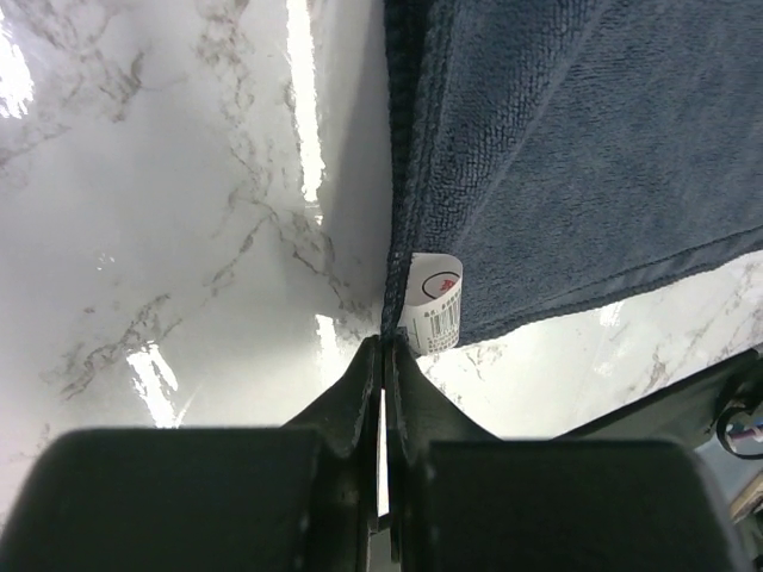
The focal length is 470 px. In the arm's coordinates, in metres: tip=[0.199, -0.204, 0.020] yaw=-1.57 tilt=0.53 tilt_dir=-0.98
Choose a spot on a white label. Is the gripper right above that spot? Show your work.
White label: at (430, 318)
Going straight down, the gripper lands at: (366, 323)
Gap right in the picture ≈ 0.015 m
Gap up in the picture ≈ 0.009 m
Picture right, in the arm's axes = (cos(yaw), sin(yaw)) = (cos(-1.57), sin(-1.57)) = (0.001, -1.000)
Picture up, in the arm's axes = (-sin(yaw), cos(yaw)) = (1.000, 0.001)
Move = gap right · picture right + gap up · picture up = 0.015 · (0.001, -1.000) + 0.009 · (1.000, 0.001) = (0.009, -0.015) m
New position = tip + move = (0.199, -0.204) + (0.009, -0.015) = (0.208, -0.219) m
Distance to move = √(0.009² + (-0.015)²) = 0.017 m
Lined up (within 0.02 m)? 0.017 < 0.02, so yes
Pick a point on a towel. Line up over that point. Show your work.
Towel: at (578, 137)
Going straight down, the gripper lands at: (366, 323)
Gap right in the picture ≈ 0.073 m
Gap up in the picture ≈ 0.055 m
Picture right, in the arm's axes = (cos(yaw), sin(yaw)) = (cos(-1.57), sin(-1.57)) = (0.001, -1.000)
Picture up, in the arm's axes = (-sin(yaw), cos(yaw)) = (1.000, 0.001)
Move = gap right · picture right + gap up · picture up = 0.073 · (0.001, -1.000) + 0.055 · (1.000, 0.001) = (0.055, -0.073) m
New position = tip + move = (0.199, -0.204) + (0.055, -0.073) = (0.254, -0.277) m
Distance to move = √(0.055² + (-0.073)²) = 0.091 m
Lined up before moving (within 0.02 m)? 0.091 ≥ 0.02, so no
